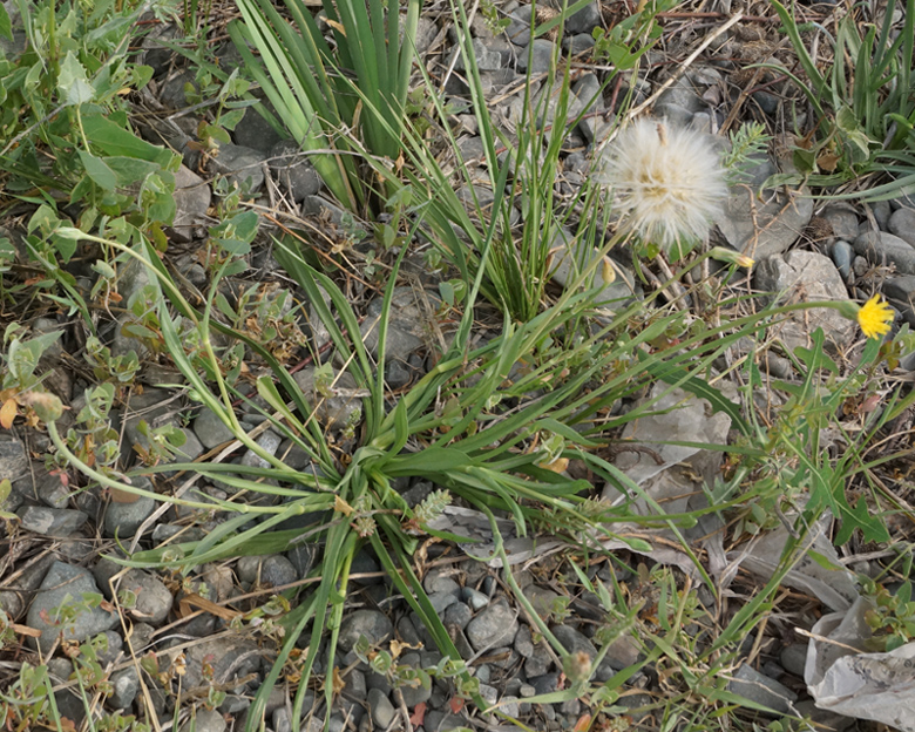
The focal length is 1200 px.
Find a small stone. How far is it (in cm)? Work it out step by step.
Position in the image: (764, 218)
Edges: (718, 226), (812, 210)
Size in the image = √((812 - 718)² + (226 - 210)²) = 95 px
True size ≈ 6.7 cm
Depth = focal length × true size / size in the image = 1200 × 6.7 / 95 = 84.6 cm
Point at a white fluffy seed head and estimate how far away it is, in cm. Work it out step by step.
Position in the image: (664, 182)
Edges: (623, 130), (707, 235)
Size in the image = √((707 - 623)² + (235 - 130)²) = 134 px
True size ≈ 6.8 cm
Depth = focal length × true size / size in the image = 1200 × 6.8 / 134 = 60.9 cm
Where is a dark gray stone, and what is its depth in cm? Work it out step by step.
Position in the image: (63, 597)
Edges: (67, 564), (67, 639)
Size in the image = 639 - 564 = 75 px
True size ≈ 4.1 cm
Depth = focal length × true size / size in the image = 1200 × 4.1 / 75 = 65.6 cm
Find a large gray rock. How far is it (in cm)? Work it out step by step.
Position in the image: (806, 289)
Edges: (778, 256), (841, 347)
Size in the image = √((841 - 778)² + (347 - 256)²) = 111 px
True size ≈ 7.5 cm
Depth = focal length × true size / size in the image = 1200 × 7.5 / 111 = 81.1 cm
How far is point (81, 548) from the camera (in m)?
0.672
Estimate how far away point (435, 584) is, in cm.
69.0
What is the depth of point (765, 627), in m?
0.716
